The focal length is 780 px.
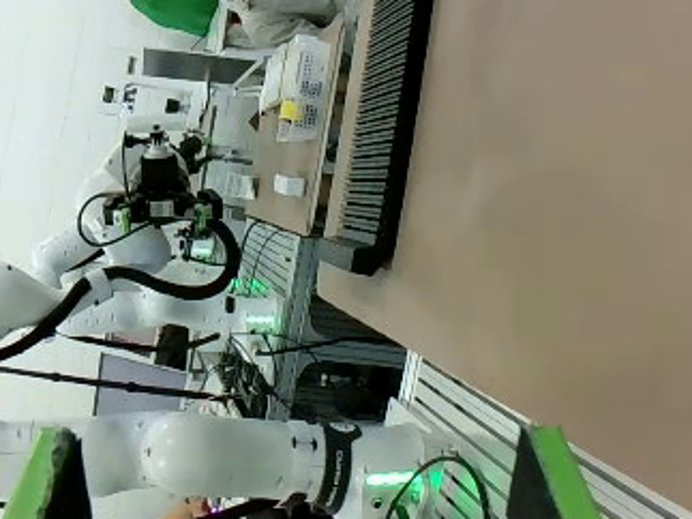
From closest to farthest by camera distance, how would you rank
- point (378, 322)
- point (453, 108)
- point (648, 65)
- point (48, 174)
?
point (648, 65) → point (453, 108) → point (378, 322) → point (48, 174)

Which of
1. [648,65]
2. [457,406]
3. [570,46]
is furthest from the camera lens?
[457,406]

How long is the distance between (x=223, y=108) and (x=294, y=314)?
1960mm

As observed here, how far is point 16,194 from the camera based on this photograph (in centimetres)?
517.6

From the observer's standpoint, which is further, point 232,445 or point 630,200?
point 232,445

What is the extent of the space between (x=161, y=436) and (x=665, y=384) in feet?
2.185

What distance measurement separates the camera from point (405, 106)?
2.951 feet

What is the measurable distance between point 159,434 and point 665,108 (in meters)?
0.718

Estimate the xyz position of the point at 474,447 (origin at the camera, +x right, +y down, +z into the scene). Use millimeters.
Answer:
(165, 238, 954)

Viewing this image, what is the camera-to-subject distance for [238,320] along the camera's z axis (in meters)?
2.423

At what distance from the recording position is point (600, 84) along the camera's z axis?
21.27 inches

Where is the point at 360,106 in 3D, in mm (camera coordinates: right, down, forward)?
(22, -209, 1044)

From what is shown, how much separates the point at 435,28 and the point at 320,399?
1651mm

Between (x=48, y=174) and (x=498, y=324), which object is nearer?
(x=498, y=324)

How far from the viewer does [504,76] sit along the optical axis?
69.7cm

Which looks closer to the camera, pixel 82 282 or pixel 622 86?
pixel 622 86

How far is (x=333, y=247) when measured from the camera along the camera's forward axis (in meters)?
0.998

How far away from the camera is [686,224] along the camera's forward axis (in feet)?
1.422

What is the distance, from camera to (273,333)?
2.202 m

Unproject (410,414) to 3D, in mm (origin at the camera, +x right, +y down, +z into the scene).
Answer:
(98, 232, 1140)

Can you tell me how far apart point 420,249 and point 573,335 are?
31.8 cm

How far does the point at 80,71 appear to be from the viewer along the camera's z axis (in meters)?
5.195

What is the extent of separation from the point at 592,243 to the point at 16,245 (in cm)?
537.8
